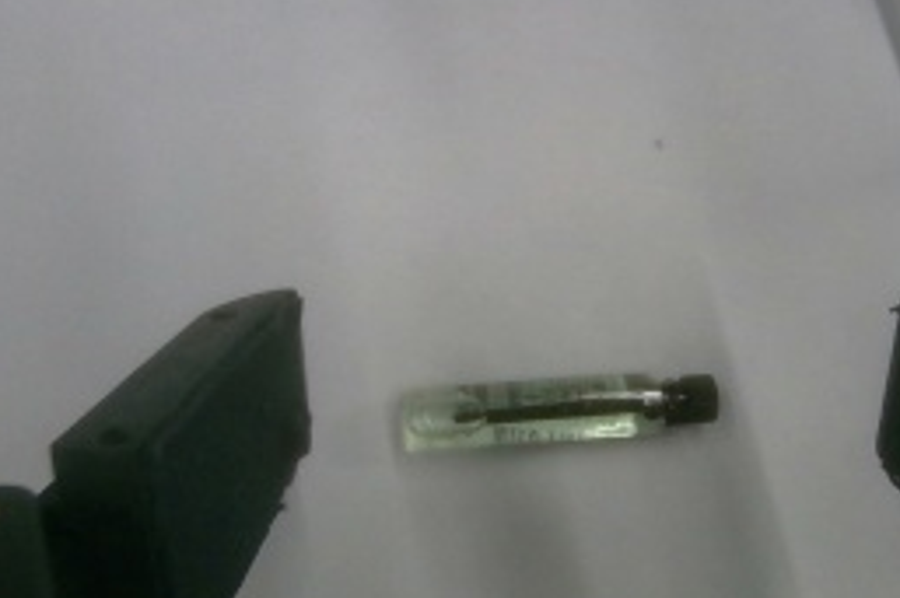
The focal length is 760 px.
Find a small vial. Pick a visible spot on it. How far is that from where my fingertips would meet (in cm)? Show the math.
Where the fingertips would meet: pixel (587, 324), depth ≈ 11.2 cm
Small vial: pixel (583, 410), depth ≈ 12.6 cm
Forward = object depth − fingertip depth = 12.6 − 11.2 = 1.4 cm
Right of the fingertips ≈ 0.0 cm
Down from the fingertips ≈ 1.5 cm
Total distance = √(forward² + right² + down²) = √(1.4² + 0.0² + 1.5²) = 2.1 cm
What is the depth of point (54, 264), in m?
0.13
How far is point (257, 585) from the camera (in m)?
0.12
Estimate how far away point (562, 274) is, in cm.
13.5
